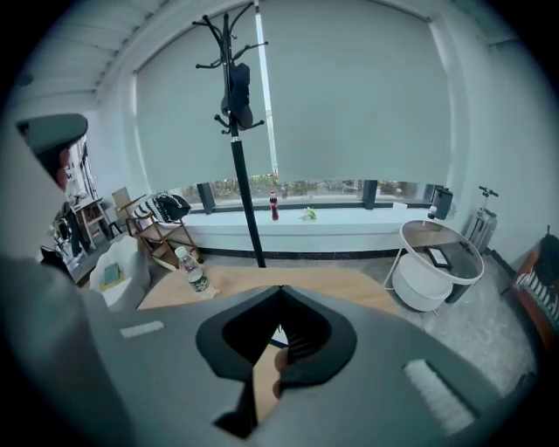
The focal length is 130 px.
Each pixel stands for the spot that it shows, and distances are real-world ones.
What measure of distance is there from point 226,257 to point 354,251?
1.268 m

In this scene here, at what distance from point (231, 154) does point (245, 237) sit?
29.03 inches

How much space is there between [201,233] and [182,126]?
1095 millimetres

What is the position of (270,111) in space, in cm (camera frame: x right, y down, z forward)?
(-8.2, -82.5, 81.4)

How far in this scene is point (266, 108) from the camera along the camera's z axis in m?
0.808

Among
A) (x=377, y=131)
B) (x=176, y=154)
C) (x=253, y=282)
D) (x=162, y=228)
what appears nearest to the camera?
(x=253, y=282)

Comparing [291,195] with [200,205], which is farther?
[200,205]

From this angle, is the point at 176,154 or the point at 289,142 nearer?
the point at 289,142

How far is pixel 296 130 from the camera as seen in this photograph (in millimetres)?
859

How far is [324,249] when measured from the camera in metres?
1.104

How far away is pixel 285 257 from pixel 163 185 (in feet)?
5.542

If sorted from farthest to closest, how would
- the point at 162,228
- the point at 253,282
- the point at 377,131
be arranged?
the point at 162,228, the point at 377,131, the point at 253,282

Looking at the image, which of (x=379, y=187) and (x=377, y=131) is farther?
(x=379, y=187)

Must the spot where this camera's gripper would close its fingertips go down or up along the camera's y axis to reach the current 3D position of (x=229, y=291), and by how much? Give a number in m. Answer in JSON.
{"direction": "down", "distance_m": 0.215}

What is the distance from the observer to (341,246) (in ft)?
3.485

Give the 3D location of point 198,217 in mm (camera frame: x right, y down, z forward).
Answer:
(-924, -38, 1331)

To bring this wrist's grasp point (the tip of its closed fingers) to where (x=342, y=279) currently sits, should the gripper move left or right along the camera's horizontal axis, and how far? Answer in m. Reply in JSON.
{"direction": "right", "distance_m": 0.239}

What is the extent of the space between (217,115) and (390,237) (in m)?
1.408

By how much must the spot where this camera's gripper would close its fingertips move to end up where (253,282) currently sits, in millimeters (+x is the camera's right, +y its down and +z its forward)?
(-101, 187, 374)

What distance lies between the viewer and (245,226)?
3.565 ft

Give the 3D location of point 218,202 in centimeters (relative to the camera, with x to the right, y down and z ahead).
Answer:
(-73.8, -22.6, 145.8)

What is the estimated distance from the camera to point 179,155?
1072 millimetres

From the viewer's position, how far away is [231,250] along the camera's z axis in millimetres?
1273

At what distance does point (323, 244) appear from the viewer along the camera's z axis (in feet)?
3.531

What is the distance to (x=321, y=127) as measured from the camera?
0.816m

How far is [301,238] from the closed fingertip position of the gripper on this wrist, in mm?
994

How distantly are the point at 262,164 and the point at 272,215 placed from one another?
42.9 centimetres
